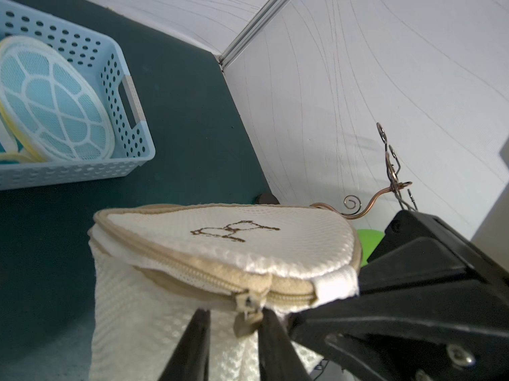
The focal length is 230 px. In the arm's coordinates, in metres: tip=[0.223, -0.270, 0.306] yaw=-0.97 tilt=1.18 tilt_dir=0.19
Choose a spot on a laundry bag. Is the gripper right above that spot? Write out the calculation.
Laundry bag: at (228, 259)
Where the gripper would land: (67, 332)
Gap right in the image ≈ -0.019 m (measured parallel to the ground, though from here the point appears right of the landing spot)
Gap up in the image ≈ 0.018 m
Image right, in the arm's axes = (cos(yaw), sin(yaw)) = (cos(-0.97), sin(-0.97)) = (0.565, -0.825)
Image up, in the arm's axes = (-sin(yaw), cos(yaw)) = (0.825, 0.565)
Move = gap right × image right + gap up × image up = -0.019 × (0.565, -0.825) + 0.018 × (0.825, 0.565) = (0.004, 0.026) m
New position = tip + move = (0.223, -0.270) + (0.004, 0.026) = (0.227, -0.244) m
Distance to move = √(0.004² + 0.026²) = 0.026 m
Lined up (within 0.02 m)? 0.026 ≥ 0.02, so no
